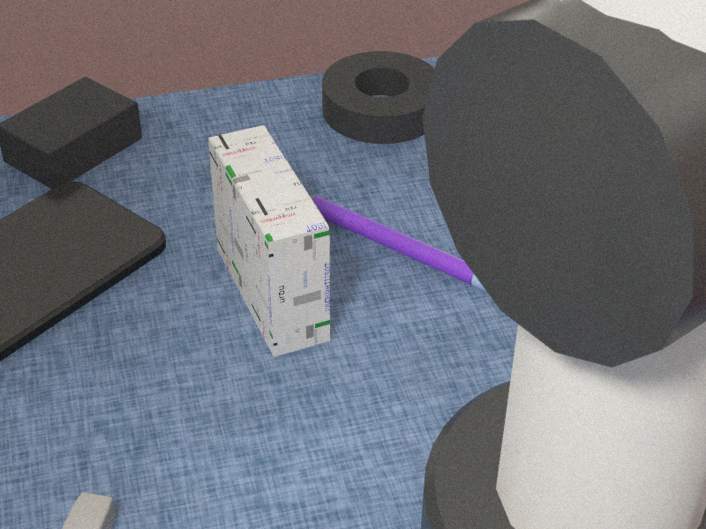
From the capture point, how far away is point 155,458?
1.681 feet

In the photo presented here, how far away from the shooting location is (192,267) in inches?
23.84

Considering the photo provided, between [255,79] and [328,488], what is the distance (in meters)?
1.516

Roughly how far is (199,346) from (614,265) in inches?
11.36

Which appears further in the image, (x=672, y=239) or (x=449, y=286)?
(x=449, y=286)

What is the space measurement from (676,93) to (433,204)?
360mm

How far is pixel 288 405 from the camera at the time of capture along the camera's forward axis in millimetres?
536

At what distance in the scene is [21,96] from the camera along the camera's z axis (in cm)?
191.4

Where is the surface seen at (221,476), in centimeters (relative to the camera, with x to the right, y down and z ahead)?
(-5.5, 8.8, 50.5)

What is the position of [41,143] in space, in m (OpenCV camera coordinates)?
(-0.165, -0.064, 0.642)

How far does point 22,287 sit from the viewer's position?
581mm

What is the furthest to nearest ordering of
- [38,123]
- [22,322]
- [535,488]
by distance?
[38,123]
[22,322]
[535,488]

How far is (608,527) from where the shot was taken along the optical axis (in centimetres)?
41.2

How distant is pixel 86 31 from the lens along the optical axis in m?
2.070

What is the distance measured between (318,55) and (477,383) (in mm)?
1529

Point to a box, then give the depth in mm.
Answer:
(70, 132), 649 mm

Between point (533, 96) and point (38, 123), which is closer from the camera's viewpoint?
point (533, 96)

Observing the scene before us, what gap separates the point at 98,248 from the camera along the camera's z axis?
23.76 inches
